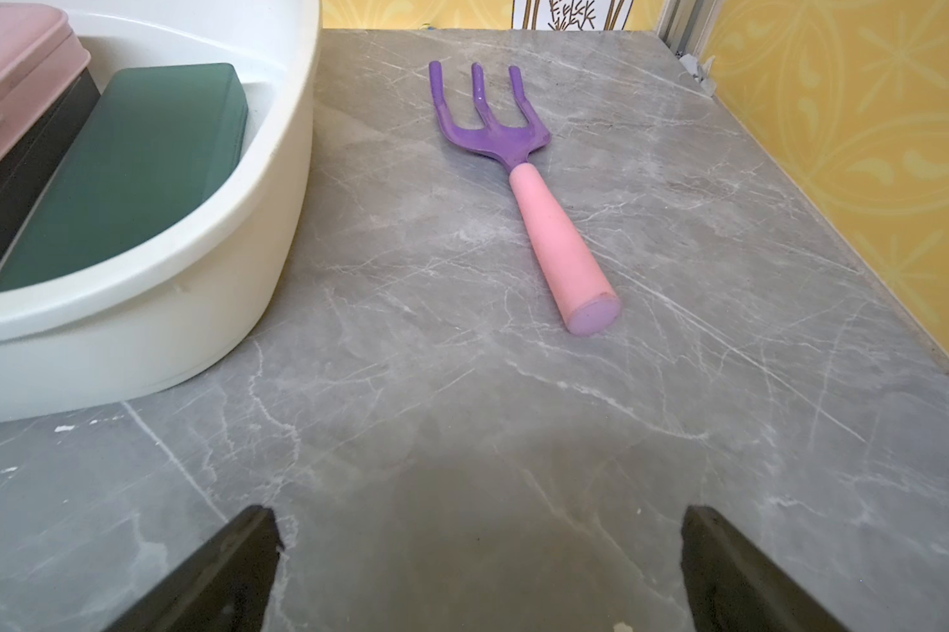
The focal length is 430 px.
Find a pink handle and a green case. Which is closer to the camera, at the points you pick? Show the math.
Pink handle: at (584, 297), depth ≈ 19.1 cm
Green case: at (153, 156), depth ≈ 21.7 cm
Compare the depths: 19.1 < 21.7
Answer: pink handle
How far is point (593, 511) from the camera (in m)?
0.16
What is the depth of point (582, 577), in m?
0.15
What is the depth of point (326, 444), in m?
0.17
